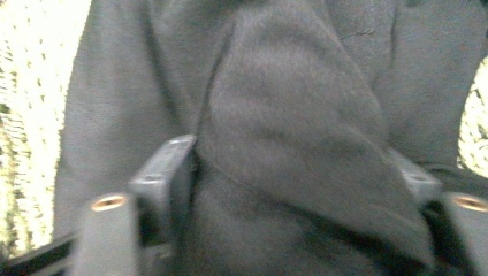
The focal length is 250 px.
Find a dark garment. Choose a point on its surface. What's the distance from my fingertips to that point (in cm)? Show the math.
Where the fingertips would meet: at (265, 154), depth ≈ 11.4 cm
Dark garment: at (291, 78), depth ≈ 8.9 cm
Ahead = object depth - fingertip depth = 8.9 - 11.4 = -2.5 cm
Right of the fingertips ≈ 0.7 cm
Down from the fingertips ≈ -2.8 cm
Straight-line distance = √(ahead² + right² + down²) = √((-2.5)² + 0.7² + (-2.8)²) = 3.8 cm
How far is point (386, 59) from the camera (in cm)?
9.4
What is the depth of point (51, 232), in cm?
11.8
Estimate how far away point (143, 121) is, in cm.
11.4
